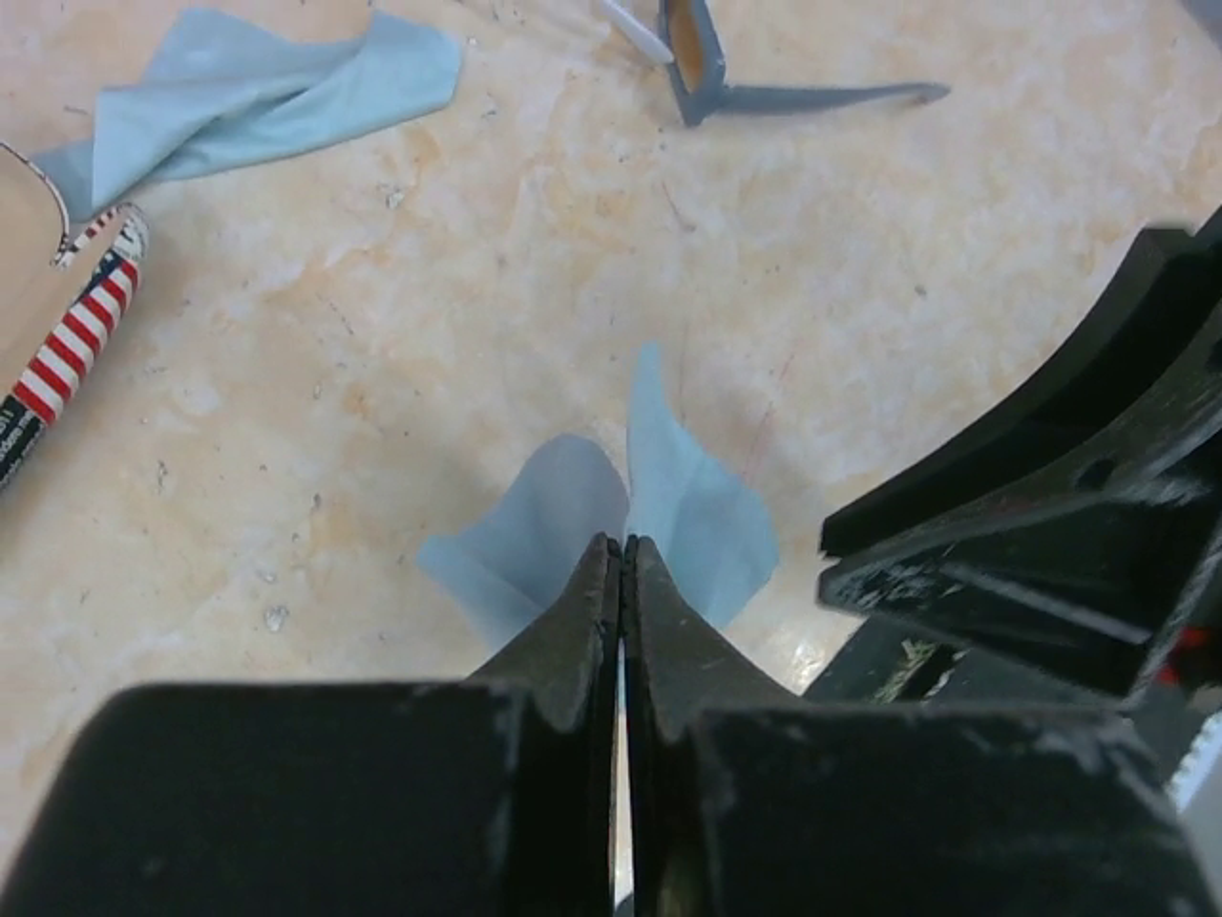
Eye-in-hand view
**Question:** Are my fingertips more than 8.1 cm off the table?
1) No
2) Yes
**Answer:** 2)

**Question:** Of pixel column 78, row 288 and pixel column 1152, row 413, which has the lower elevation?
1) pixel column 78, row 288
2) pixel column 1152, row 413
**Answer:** 1)

